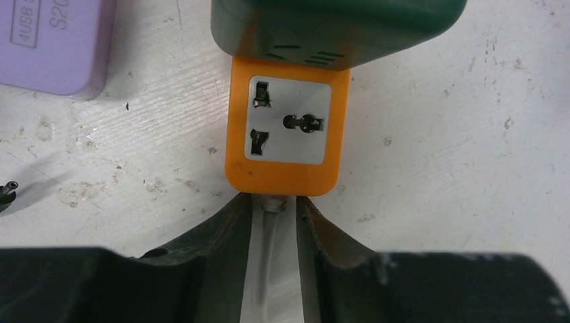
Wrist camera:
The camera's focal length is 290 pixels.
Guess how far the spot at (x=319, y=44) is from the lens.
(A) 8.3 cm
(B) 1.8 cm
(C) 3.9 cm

A

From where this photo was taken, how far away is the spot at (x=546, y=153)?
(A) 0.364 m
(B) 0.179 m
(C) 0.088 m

B

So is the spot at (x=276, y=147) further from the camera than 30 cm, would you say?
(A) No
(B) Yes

A

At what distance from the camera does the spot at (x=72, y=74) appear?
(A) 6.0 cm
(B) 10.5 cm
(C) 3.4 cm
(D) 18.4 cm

B

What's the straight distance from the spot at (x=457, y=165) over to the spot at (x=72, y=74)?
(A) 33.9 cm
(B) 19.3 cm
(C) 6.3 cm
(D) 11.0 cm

B

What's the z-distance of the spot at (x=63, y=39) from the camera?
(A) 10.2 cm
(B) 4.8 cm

A

